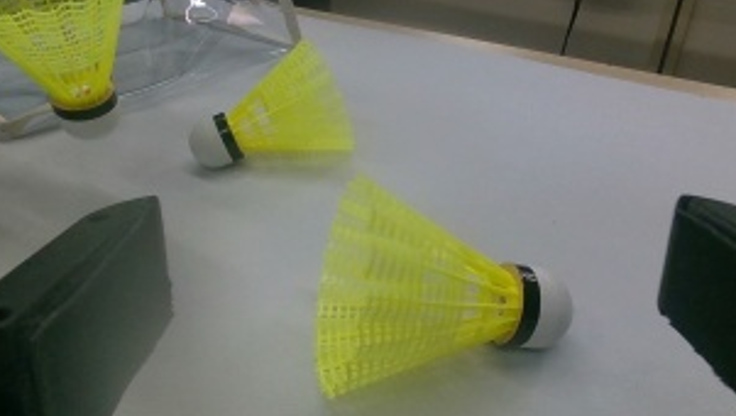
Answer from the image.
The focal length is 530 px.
Q1. camera to pixel column 548, row 8 distance pls
Answer in cm.
A1. 145.6

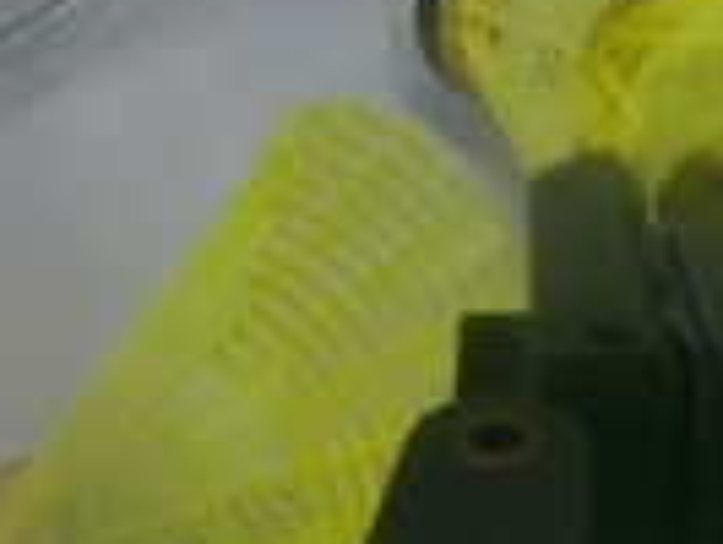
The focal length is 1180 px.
Q2. camera to pixel column 345, row 470 distance pls
Answer in cm.
A2. 12.0

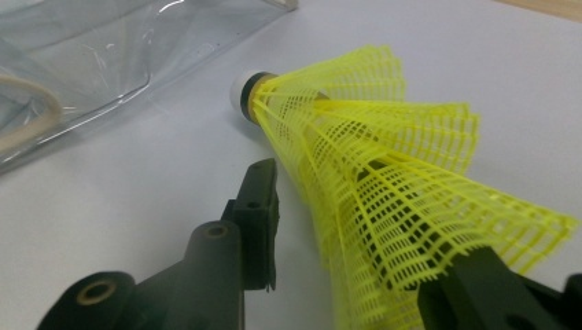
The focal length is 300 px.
Q3. camera to pixel column 51, row 246 distance pls
Answer in cm.
A3. 12.5

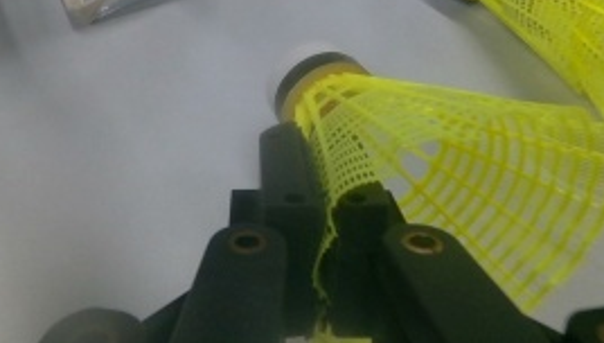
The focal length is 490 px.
Q4. camera to pixel column 46, row 172 distance pls
Answer in cm.
A4. 17.3

